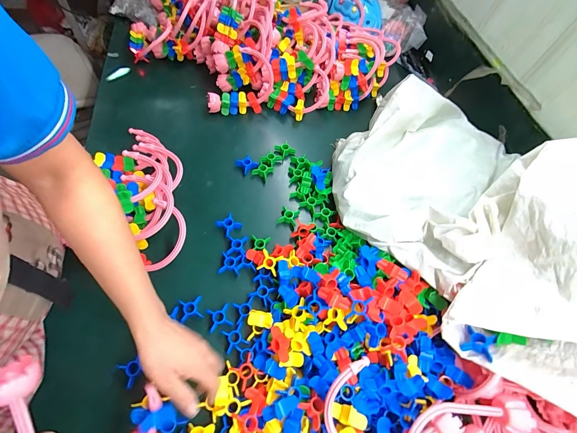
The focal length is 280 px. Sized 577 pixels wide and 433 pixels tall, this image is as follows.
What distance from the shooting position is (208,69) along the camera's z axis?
2.801ft

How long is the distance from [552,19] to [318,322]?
2.635 feet

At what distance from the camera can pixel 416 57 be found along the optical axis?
95.9cm

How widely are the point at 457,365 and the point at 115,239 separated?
56.0 centimetres

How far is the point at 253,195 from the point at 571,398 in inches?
24.36

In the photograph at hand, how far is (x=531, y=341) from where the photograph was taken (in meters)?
0.429

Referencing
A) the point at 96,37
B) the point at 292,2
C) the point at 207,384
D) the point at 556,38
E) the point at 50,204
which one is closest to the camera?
the point at 50,204

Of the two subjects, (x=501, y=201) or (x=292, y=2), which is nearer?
(x=501, y=201)

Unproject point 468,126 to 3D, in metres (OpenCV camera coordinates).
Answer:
(0.415, -0.207, 0.651)

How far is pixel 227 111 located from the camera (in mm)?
789

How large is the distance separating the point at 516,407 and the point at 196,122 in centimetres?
87.6

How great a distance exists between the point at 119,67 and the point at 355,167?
773 mm

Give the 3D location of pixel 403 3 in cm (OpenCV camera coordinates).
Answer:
(42.3, -78.6, 104.4)

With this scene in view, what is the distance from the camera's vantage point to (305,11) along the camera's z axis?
2.797 ft

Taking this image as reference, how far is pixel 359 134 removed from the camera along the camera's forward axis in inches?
26.50

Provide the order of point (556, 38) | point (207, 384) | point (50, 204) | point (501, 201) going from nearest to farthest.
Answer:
point (50, 204) → point (207, 384) → point (501, 201) → point (556, 38)

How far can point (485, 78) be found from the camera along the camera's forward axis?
0.726 meters

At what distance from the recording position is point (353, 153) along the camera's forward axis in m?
0.614

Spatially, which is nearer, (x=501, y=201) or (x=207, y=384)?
(x=207, y=384)

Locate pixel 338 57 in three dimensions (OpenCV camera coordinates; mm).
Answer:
(151, -482, 857)

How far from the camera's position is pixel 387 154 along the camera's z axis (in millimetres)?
599

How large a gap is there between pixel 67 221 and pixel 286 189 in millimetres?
455

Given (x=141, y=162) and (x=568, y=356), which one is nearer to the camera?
(x=568, y=356)
